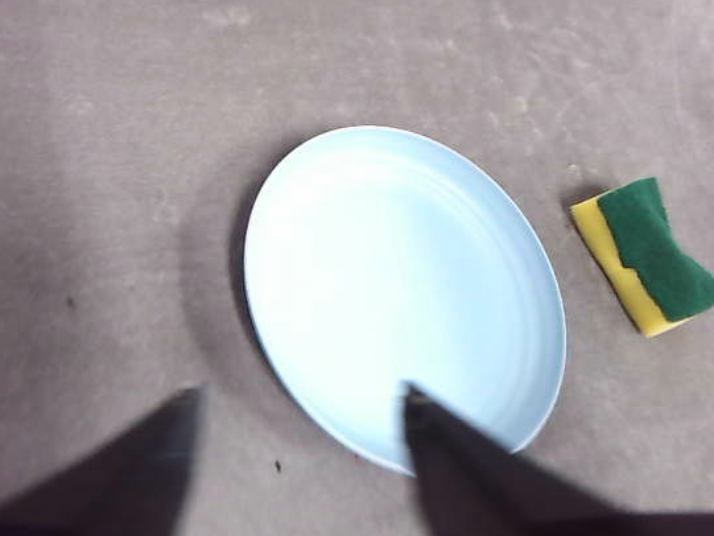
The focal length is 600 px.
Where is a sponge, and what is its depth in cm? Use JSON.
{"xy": [663, 287], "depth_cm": 40.0}
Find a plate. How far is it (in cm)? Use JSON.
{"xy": [395, 267], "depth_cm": 35.8}
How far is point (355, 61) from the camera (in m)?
0.416
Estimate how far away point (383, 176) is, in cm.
37.6
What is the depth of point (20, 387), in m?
0.261
